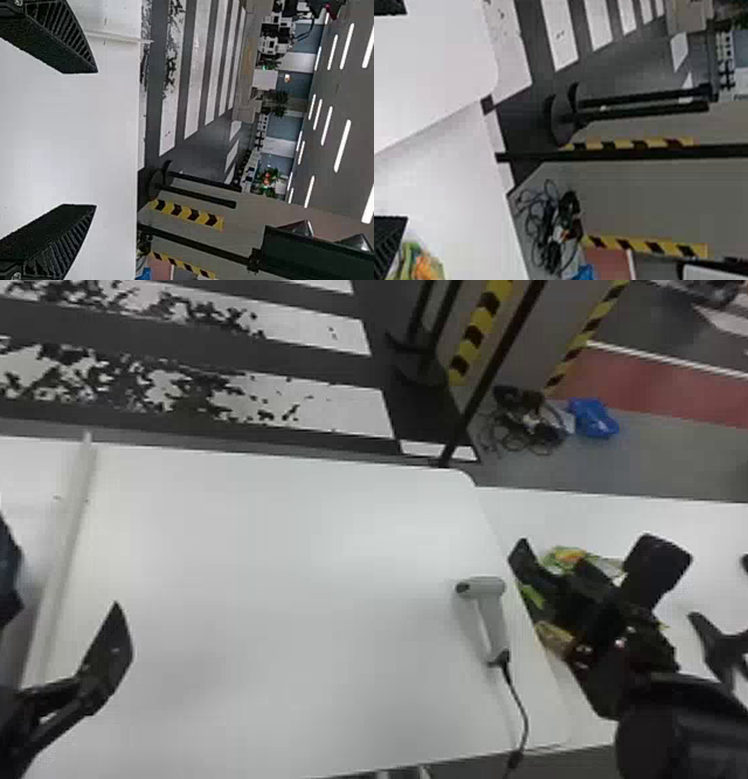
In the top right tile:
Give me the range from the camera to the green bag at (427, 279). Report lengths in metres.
The green bag at (427, 279) sits about 0.47 metres away.
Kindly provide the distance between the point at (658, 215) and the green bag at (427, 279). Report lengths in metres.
Just about 2.05 metres.
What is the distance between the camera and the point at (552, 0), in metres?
Its depth is about 2.44 metres.
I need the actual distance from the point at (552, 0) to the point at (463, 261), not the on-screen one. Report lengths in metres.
The distance is about 2.17 metres.
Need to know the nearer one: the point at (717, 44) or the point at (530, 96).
The point at (530, 96) is closer.
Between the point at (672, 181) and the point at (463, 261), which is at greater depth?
The point at (672, 181) sits farther back.
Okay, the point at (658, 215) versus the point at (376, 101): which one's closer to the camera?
The point at (376, 101) is the nearer one.
